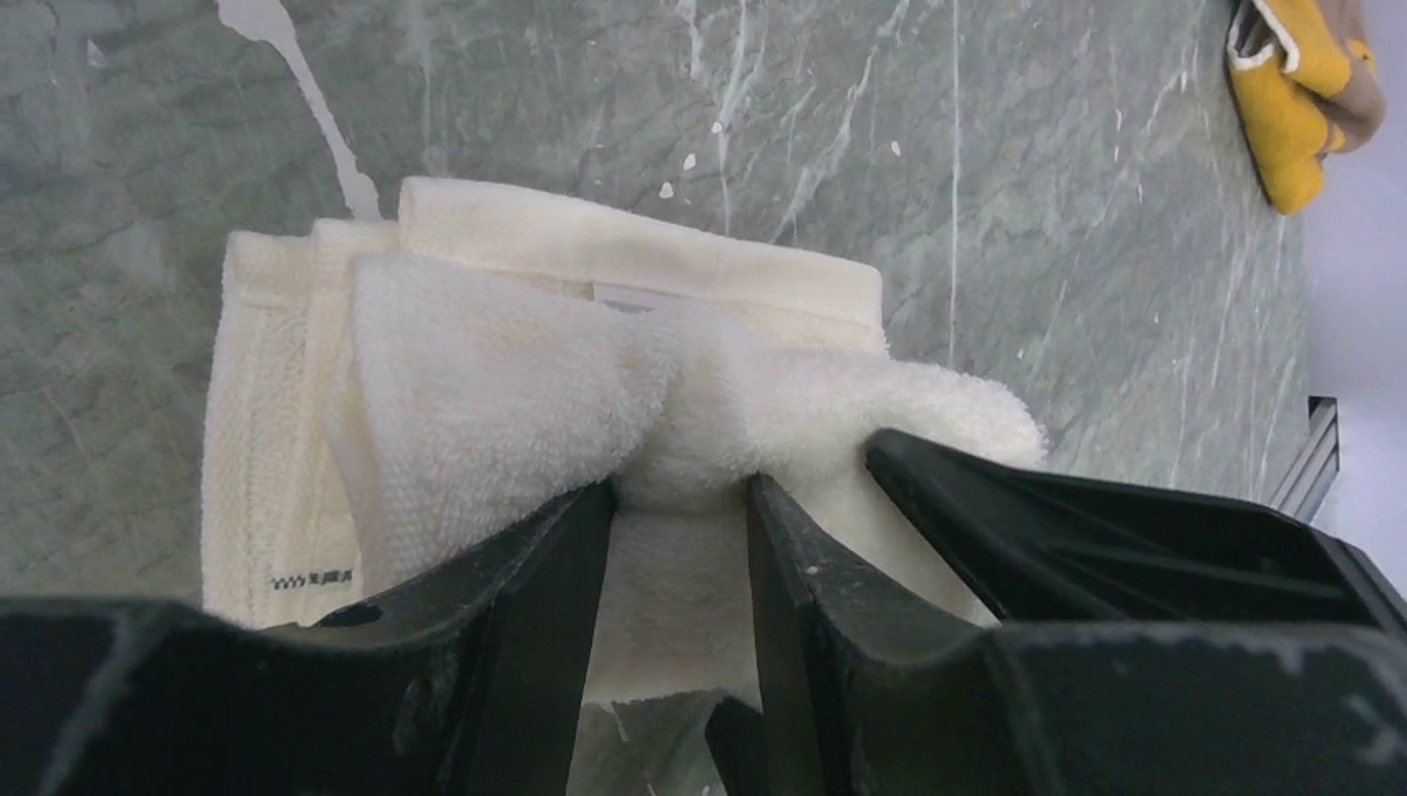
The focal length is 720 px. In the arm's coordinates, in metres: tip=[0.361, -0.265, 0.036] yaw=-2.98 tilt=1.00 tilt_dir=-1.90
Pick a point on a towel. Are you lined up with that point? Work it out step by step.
Towel: at (550, 368)
Going straight down, the gripper lands at: (672, 486)
Offset right in the picture ≈ -0.029 m
Offset up in the picture ≈ 0.024 m
Picture right, in the arm's axes = (cos(yaw), sin(yaw)) = (cos(-2.98), sin(-2.98)) = (-0.987, -0.161)
Picture up, in the arm's axes = (-sin(yaw), cos(yaw)) = (0.161, -0.987)
Move = offset right · picture right + offset up · picture up = -0.029 · (-0.987, -0.161) + 0.024 · (0.161, -0.987) = (0.032, -0.019) m
Target = tip + move = (0.361, -0.265) + (0.032, -0.019) = (0.393, -0.284) m
Length of the move = √(0.032² + (-0.019)²) = 0.037 m
Lined up (within 0.02 m)? 0.037 ≥ 0.02, so no
